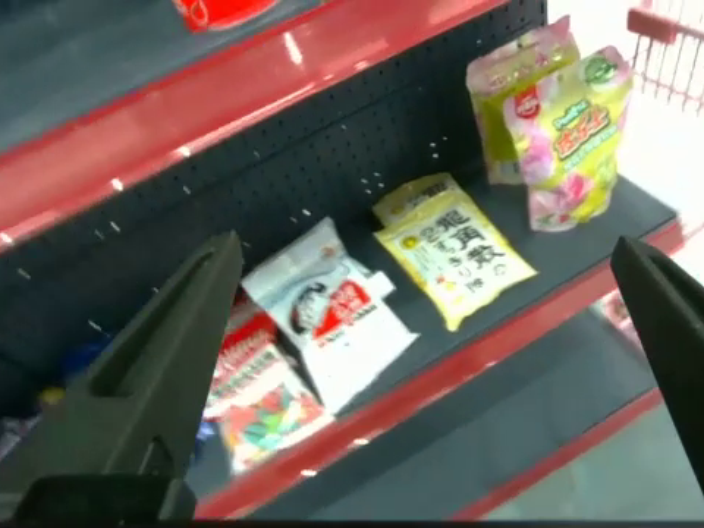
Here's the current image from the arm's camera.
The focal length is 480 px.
* **farthest of point (398, 404) and point (561, 345):** point (561, 345)
* **depth at point (214, 464) (millimetres):** 574
* **farther item, point (497, 379) vs point (138, 144):** point (497, 379)
* **point (522, 91) depth estimate (millimetres):** 541
* **point (514, 339) range from camera (millimetres):** 588
* **point (497, 379) ↔ point (138, 144) distance (millimetres):** 828
